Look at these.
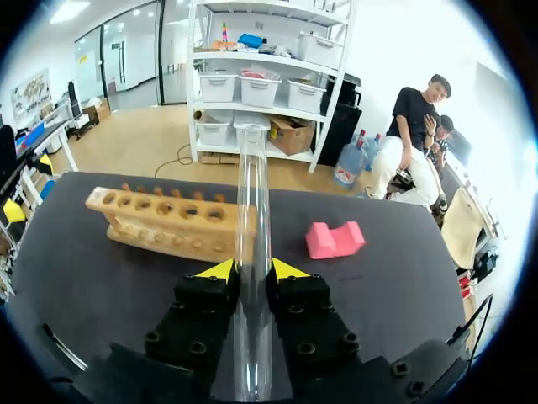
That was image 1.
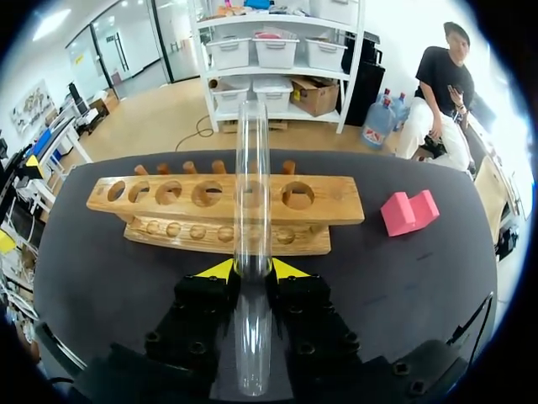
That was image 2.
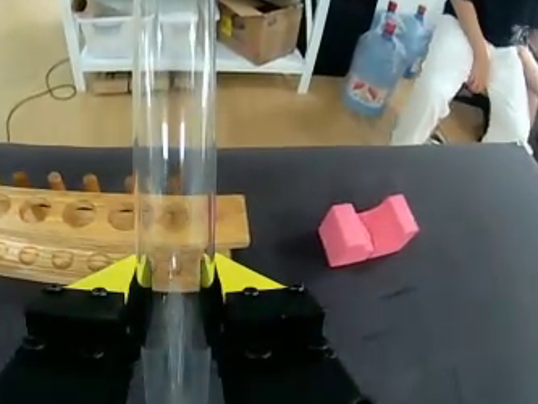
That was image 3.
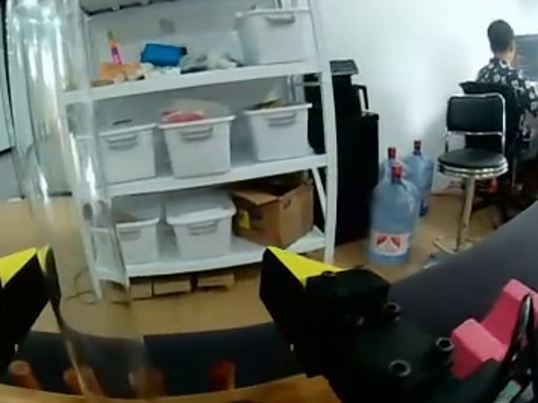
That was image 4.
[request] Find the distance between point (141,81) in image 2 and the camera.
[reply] 2.68 metres.
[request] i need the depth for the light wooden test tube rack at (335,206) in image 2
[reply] 0.11 metres.
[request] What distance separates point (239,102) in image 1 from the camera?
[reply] 1.23 metres.
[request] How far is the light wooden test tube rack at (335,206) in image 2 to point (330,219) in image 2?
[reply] 0.01 metres.
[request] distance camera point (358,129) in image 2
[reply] 1.49 metres.
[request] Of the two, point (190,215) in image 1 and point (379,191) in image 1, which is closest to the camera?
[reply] Point (190,215) in image 1.
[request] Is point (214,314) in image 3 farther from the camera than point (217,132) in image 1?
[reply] No.
